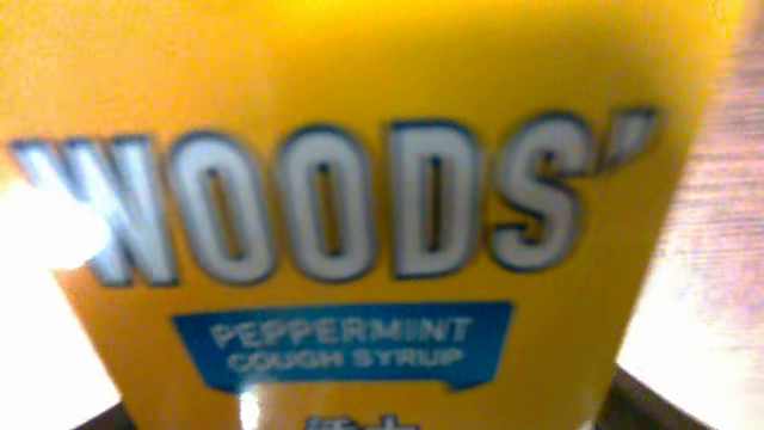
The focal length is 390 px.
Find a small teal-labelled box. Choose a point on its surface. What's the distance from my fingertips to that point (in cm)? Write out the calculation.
Where the fingertips would meet: pixel (377, 355), depth ≈ 9.5 cm
Small teal-labelled box: pixel (423, 341), depth ≈ 3.7 cm
Ahead = object depth - fingertip depth = 3.7 - 9.5 = -5.8 cm
Right of the fingertips ≈ 0.4 cm
Down from the fingertips ≈ -2.3 cm
Distance = sqrt(ahead^2 + right^2 + down^2) = sqrt((-5.8)^2 + 0.4^2 + (-2.3)^2) = 6.3 cm
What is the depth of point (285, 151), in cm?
2.8
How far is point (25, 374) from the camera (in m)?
0.106
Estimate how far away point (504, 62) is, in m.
0.025
